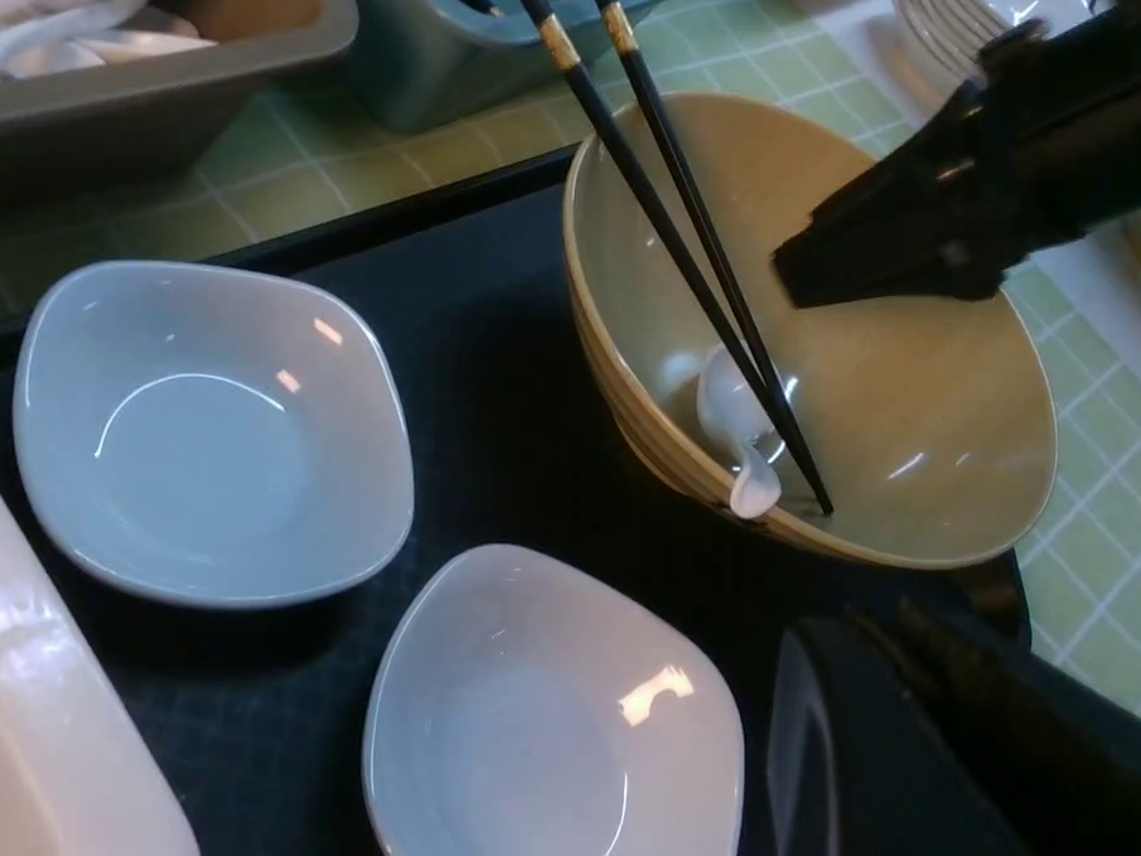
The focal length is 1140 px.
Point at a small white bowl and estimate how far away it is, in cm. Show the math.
Position in the image: (212, 441)
Edges: (15, 435), (406, 435)
Size in the image = 406 - 15 = 391 px
Actual size ≈ 12.6 cm
Depth = focal length × actual size / size in the image = 1140 × 12.6 / 391 = 36.7 cm
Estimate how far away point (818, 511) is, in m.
0.46
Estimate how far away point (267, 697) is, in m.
0.35
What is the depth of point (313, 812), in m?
0.34
